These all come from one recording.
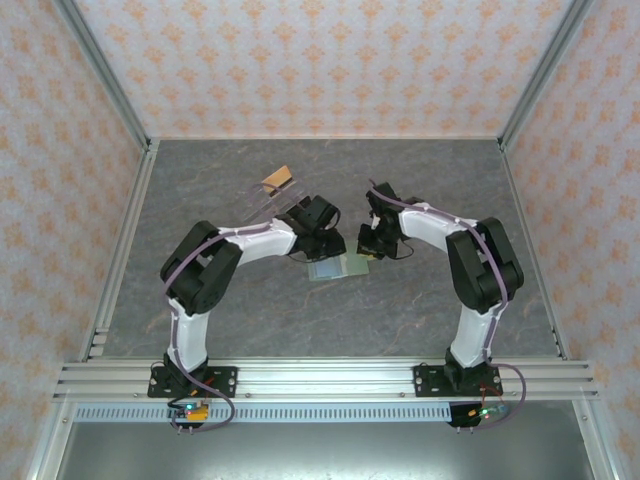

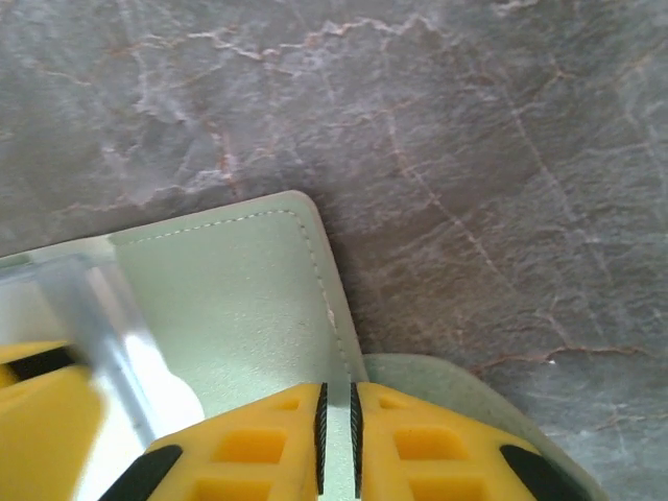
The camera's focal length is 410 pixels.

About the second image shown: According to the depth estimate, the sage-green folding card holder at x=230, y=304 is 4.1 in from the camera.
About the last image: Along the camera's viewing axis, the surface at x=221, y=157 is 3.5 in out.
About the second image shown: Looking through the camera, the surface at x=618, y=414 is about 3.2 in away.
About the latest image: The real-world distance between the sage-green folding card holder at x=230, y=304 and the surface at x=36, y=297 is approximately 2.9 in.
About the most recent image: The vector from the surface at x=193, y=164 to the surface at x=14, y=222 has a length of 2.9 in.
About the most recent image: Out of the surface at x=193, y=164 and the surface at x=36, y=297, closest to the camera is the surface at x=193, y=164.
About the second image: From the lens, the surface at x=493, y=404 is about 3.5 in away.
